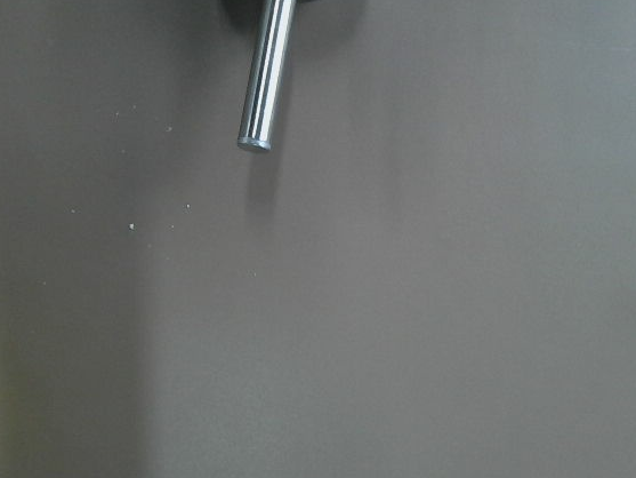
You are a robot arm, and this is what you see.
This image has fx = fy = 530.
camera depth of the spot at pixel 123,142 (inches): 13.1
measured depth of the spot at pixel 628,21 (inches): 14.4
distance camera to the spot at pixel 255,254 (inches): 13.6
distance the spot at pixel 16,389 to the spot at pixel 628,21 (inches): 18.8
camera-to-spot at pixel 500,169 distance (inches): 14.2
